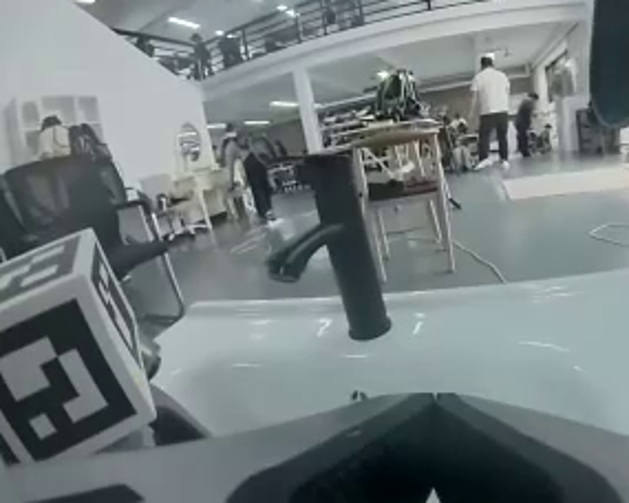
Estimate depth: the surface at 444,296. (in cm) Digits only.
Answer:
33.7
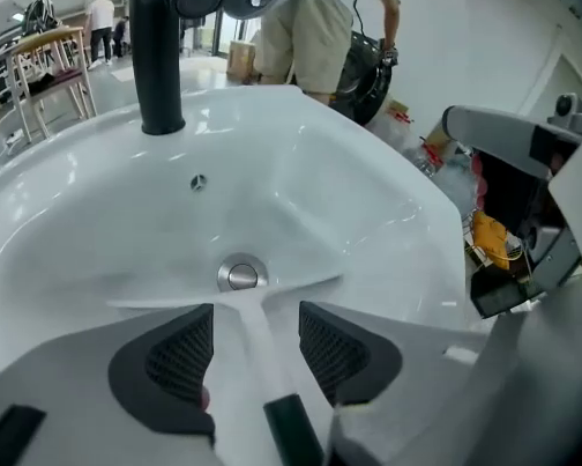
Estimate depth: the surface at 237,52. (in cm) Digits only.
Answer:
151.2
